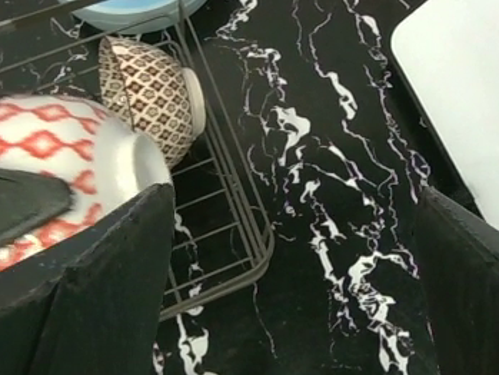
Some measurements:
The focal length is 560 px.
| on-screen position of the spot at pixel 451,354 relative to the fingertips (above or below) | below |
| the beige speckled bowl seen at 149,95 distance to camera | 0.377 metres |
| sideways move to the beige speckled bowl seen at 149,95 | left: 0.095 metres |
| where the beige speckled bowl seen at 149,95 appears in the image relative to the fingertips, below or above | above |
